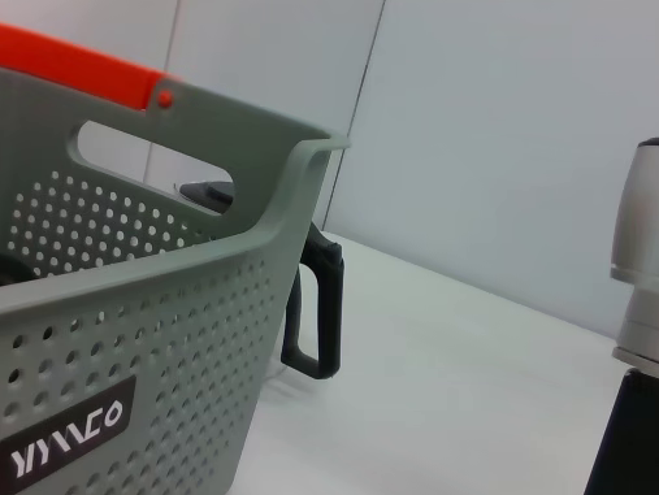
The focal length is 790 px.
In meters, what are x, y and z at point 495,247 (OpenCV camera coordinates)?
(0.197, 0.000, 0.941)

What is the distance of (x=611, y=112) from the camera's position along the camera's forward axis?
86.7 centimetres

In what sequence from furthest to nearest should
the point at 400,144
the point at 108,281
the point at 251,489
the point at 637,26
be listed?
the point at 400,144 → the point at 637,26 → the point at 251,489 → the point at 108,281

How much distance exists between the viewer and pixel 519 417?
0.612m

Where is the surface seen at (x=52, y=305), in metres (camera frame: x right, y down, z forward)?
(-0.074, 0.016, 0.210)

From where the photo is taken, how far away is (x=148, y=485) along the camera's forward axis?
0.988ft

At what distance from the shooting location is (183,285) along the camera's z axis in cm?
26.9

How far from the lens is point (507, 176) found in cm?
92.5

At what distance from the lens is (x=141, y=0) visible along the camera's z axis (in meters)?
0.594

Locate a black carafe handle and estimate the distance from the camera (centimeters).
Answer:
(330, 308), 52.1 centimeters

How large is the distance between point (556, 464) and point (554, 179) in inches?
16.89

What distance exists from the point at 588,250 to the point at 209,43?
0.479 meters

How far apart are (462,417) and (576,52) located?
480 millimetres

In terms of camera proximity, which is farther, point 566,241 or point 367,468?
point 566,241

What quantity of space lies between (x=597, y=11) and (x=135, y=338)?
0.755 metres

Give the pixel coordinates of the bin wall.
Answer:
(103, 370)

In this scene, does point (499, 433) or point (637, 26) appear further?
point (637, 26)

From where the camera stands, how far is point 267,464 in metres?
0.449

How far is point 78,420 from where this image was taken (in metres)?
0.242
